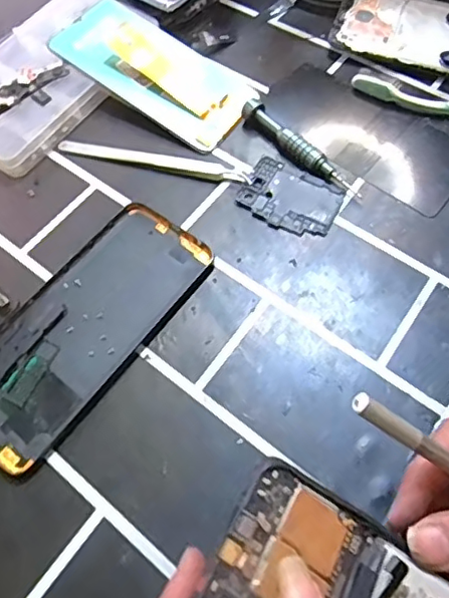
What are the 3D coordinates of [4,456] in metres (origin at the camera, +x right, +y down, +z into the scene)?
(-0.115, 0.080, 0.338)

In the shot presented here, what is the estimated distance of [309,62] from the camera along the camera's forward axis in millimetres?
444

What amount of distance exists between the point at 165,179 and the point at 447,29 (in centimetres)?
25.7

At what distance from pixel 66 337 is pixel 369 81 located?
27.6 cm

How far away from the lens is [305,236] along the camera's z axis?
37.8 centimetres

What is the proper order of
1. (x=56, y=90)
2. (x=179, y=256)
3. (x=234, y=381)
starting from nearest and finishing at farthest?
(x=234, y=381), (x=179, y=256), (x=56, y=90)

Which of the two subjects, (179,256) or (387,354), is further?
(179,256)

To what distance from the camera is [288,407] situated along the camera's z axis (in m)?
0.336

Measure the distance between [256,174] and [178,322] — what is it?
4.64 inches

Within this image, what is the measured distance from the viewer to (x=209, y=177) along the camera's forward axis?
40.5cm

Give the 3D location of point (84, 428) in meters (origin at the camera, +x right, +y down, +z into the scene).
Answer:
(-0.075, 0.067, 0.341)

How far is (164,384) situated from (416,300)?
15.5cm

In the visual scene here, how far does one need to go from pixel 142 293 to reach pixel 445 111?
25.0 centimetres

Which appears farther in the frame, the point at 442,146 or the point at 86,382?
the point at 442,146

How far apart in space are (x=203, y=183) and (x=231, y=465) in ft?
0.602

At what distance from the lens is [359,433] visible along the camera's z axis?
0.326m

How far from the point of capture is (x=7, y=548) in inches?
12.68

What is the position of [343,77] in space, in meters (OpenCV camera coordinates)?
(0.093, -0.172, 0.432)

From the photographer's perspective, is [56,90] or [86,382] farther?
[56,90]

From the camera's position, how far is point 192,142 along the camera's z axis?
0.418 meters

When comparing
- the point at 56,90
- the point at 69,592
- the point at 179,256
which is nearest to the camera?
the point at 69,592

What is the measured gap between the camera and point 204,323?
36.2 centimetres

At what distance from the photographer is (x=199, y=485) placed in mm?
325
